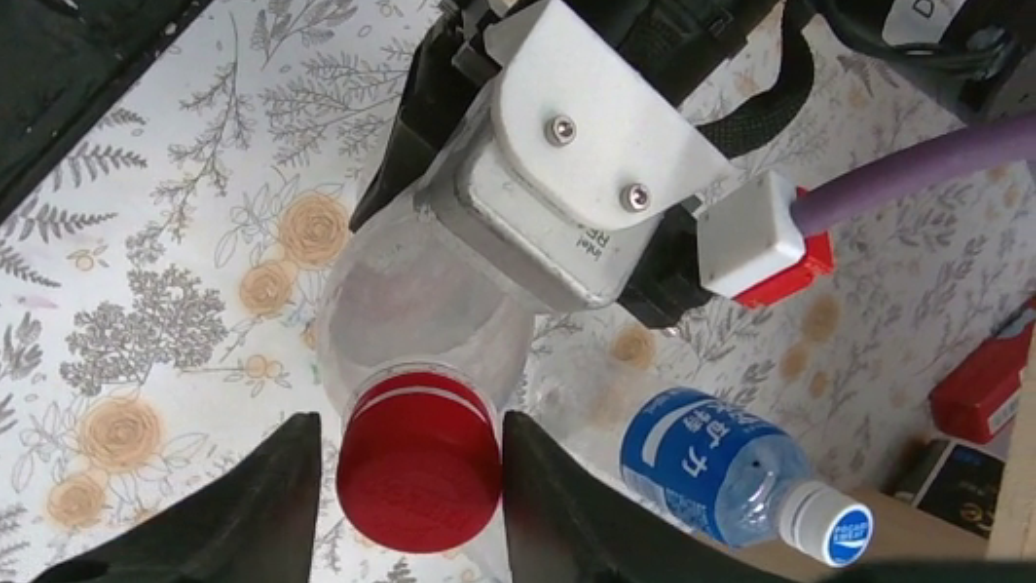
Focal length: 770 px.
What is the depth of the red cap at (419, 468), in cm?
14.5
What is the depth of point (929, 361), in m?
0.66
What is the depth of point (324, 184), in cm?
40.8
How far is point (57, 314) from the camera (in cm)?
37.0
